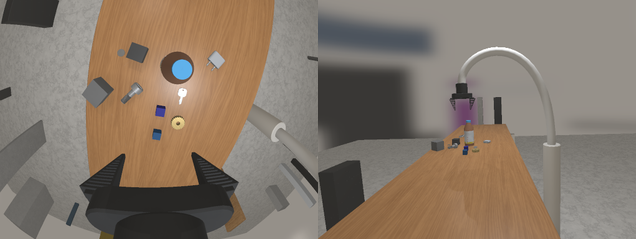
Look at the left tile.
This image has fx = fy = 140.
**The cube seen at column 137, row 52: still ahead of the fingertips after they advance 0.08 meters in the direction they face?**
yes

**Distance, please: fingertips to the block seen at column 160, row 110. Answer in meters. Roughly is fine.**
Around 0.20 meters to the block seen at column 160, row 110.

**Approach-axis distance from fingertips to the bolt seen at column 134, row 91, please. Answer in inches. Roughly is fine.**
About 8 inches.

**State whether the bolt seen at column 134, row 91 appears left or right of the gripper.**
I'm going with left.

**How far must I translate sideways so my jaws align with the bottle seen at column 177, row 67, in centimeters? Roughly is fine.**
3 centimeters to the right, approximately.

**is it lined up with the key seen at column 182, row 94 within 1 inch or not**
no

